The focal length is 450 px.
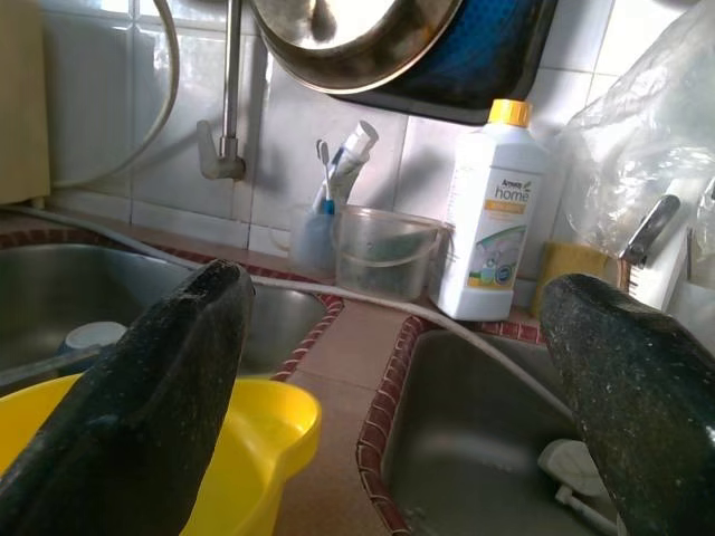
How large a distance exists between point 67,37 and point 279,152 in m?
0.35

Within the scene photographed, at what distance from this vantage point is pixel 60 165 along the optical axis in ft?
2.21

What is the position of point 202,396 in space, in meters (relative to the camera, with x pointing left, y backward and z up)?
(0.024, -0.070, -0.021)

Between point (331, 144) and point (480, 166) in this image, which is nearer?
point (480, 166)

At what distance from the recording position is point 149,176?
0.64m

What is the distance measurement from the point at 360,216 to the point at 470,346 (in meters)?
0.18

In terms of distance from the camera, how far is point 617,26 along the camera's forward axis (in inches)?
18.77

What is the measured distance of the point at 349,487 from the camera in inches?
8.98

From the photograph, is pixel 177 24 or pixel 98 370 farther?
pixel 177 24

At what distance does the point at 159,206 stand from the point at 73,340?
0.837 ft

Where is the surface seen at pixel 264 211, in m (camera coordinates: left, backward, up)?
(0.127, -0.616, 0.069)

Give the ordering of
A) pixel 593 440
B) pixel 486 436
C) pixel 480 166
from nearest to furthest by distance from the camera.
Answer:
pixel 593 440 < pixel 480 166 < pixel 486 436

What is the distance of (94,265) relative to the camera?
0.58 m

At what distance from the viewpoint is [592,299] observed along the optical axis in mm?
85

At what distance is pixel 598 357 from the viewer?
0.08 meters

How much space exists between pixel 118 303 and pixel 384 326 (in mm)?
372

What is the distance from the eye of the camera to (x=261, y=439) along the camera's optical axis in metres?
0.18

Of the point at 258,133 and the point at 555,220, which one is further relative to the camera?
the point at 258,133

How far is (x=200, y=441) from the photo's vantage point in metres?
0.07

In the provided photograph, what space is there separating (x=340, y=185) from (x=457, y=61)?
7.17 inches

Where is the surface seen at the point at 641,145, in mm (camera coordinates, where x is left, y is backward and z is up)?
(-282, -437, 114)

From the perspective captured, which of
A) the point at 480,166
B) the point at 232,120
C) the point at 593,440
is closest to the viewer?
the point at 593,440

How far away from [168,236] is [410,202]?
13.56 inches
